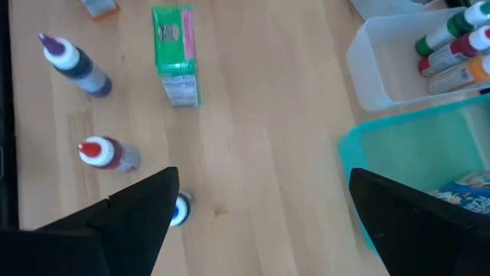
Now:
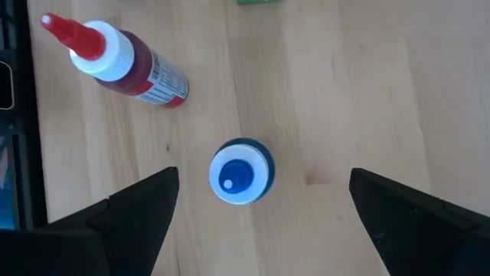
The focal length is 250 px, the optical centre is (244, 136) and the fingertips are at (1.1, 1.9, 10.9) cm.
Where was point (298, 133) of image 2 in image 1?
[209, 183]
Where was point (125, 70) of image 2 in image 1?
[109, 160]
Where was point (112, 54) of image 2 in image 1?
[104, 154]
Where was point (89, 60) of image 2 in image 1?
[90, 157]
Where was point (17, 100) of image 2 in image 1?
[5, 170]
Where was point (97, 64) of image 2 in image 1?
[94, 159]
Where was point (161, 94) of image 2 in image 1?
[124, 167]
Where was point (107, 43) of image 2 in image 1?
[102, 149]
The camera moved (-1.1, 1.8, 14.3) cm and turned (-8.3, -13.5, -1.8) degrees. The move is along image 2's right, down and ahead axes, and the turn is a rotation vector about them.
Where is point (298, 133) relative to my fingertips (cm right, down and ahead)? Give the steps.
Match in image 1: (209, 183)
Lens distortion: small
Without the rotation = (209, 183) rotated by (8.3, 13.5, 1.8) degrees = (268, 146)
Shift in x = 268 − 298 = -30 px
Pixels from centre = 268 − 244 = 24 px
Depth = (focal length × move right − pixels from centre × move ahead) ÷ shift = (250 × (-1.1) − 24 × 14.3) ÷ (-30) = (-275 − 343.2) ÷ (-30) = -618.2 ÷ (-30) = 20.6 cm
Right of the camera = (x − centre x) × depth ÷ focal length = (298 − 244) × 20.6 ÷ 250 = 4.4 cm
Down from the camera = (y − centre y) × depth ÷ focal length = (133 − 136) × 20.6 ÷ 250 = -0.2 cm
From the fingertips = (right, down, depth) − fingertips = (4.4, -0.2, 20.6) − (1.1, 1.9, 10.9) = (3.3, -2.1, 9.7) cm
Between the fingers? no
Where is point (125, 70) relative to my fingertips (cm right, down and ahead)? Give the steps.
Match in image 1: (109, 160)
Lens distortion: small
Without the rotation = (109, 160) rotated by (8.3, 13.5, 1.8) degrees = (178, 120)
Shift in x = 178 − 125 = 53 px
Pixels from centre = 178 − 244 = -66 px
Depth = (focal length × move right − pixels from centre × move ahead) ÷ shift = (250 × (-1.1) − (-66) × 14.3) ÷ 53 = (-275 − (-943.8)) ÷ 53 = 668.8 ÷ 53 = 12.6 cm
Right of the camera = (x − centre x) × depth ÷ focal length = (125 − 244) × 12.6 ÷ 250 = -6.0 cm
Down from the camera = (y − centre y) × depth ÷ focal length = (70 − 136) × 12.6 ÷ 250 = -3.3 cm
From the fingertips = (right, down, depth) − fingertips = (-6.0, -3.3, 12.6) − (1.1, 1.9, 10.9) = (-7.1, -5.2, 1.7) cm
Between the fingers? no
